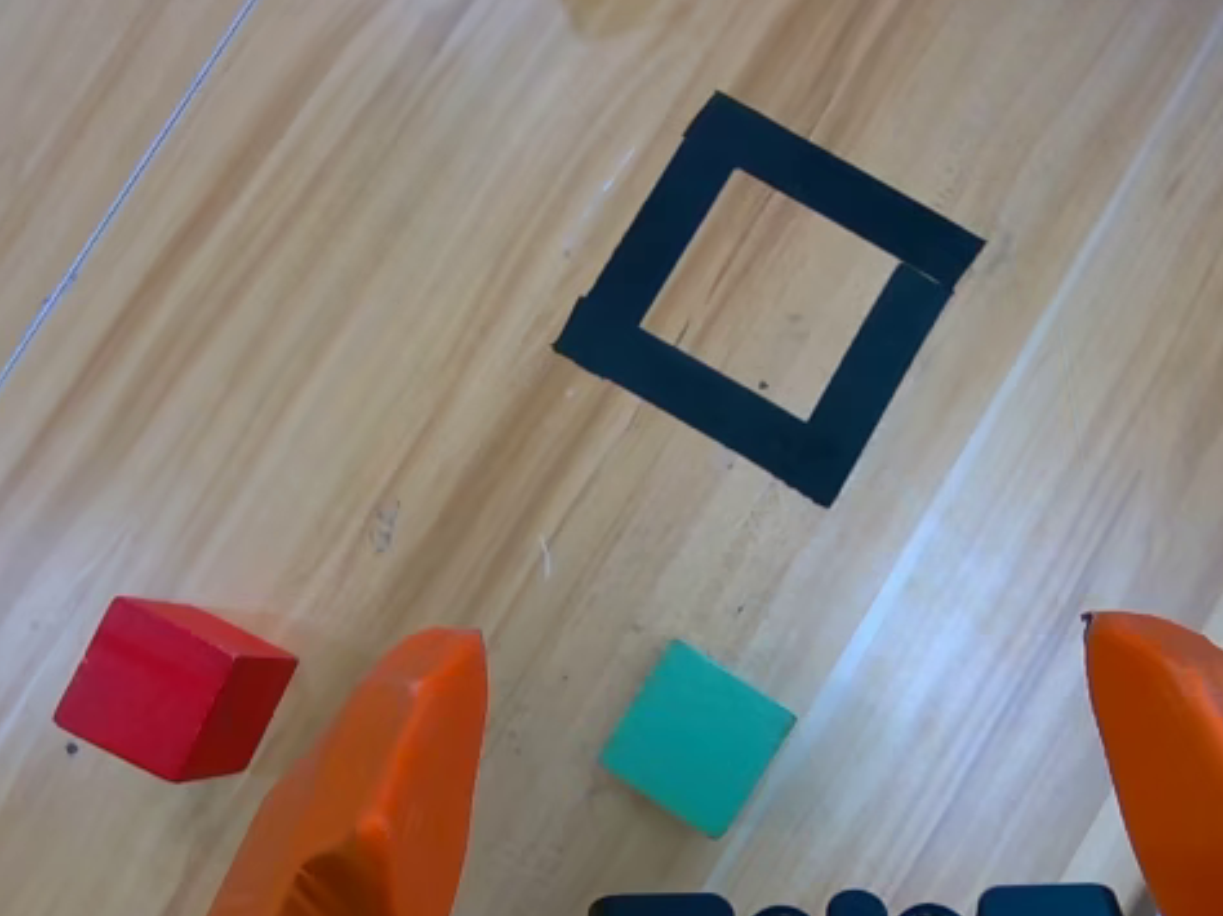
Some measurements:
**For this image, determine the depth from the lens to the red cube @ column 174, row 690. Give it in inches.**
around 11.0 inches

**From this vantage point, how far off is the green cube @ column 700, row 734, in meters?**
around 0.274 meters

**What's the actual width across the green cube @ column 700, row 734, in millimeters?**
around 40 millimeters

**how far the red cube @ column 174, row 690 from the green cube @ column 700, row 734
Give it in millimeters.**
around 146 millimeters

